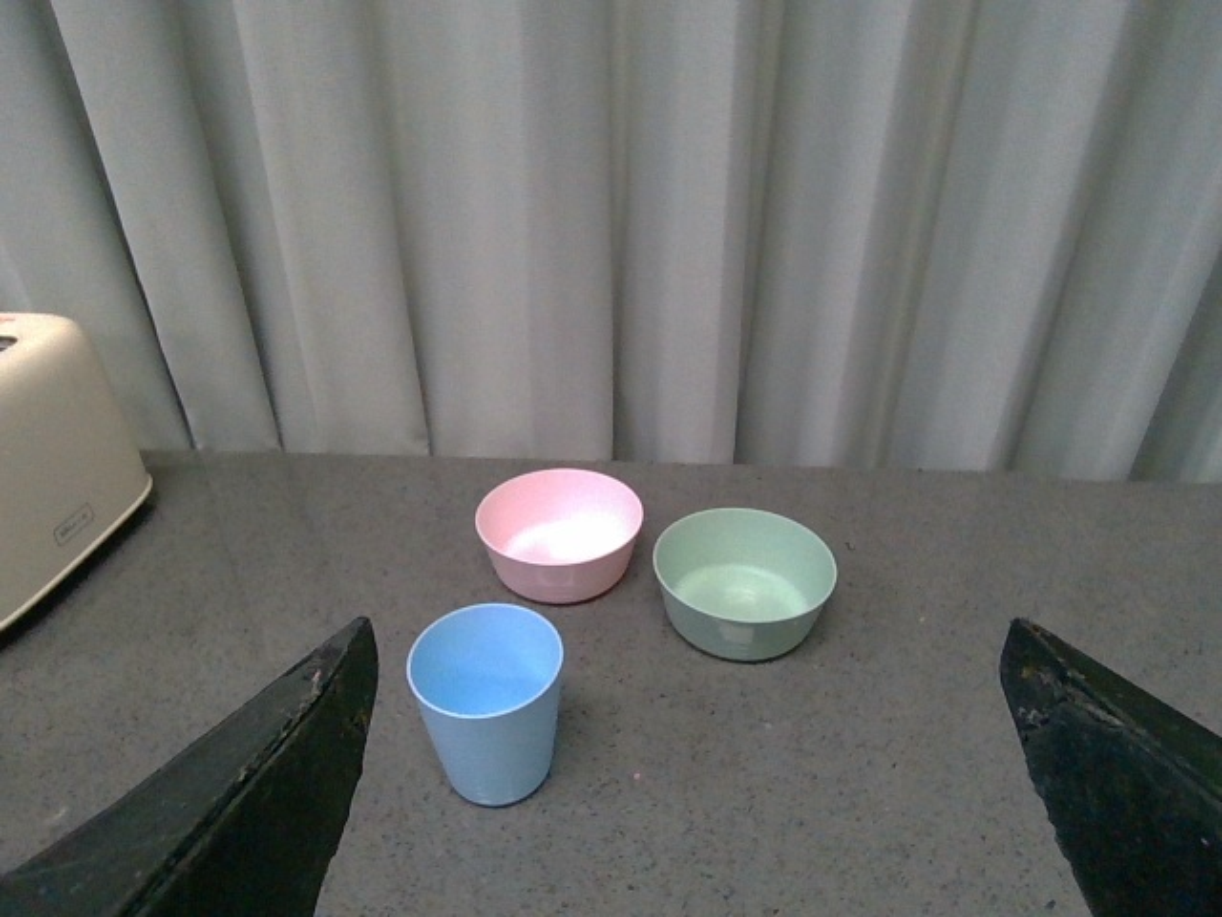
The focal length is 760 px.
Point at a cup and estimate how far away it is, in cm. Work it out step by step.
Position in the image: (485, 663)
Edges: (484, 604), (484, 805)
Apparent span = 805 - 604 = 201 px
Actual span ~ 10.2 cm
Distance from the camera = focal length * actual span / apparent span = 760 * 10.2 / 201 = 38.6 cm
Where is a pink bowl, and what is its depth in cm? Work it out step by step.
Position in the image: (558, 530)
Edges: (480, 535), (636, 535)
Apparent span = 636 - 480 = 156 px
Actual span ~ 11.3 cm
Distance from the camera = focal length * actual span / apparent span = 760 * 11.3 / 156 = 55.1 cm
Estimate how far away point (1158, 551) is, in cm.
58.5
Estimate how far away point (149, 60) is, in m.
0.534
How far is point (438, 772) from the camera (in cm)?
41.2
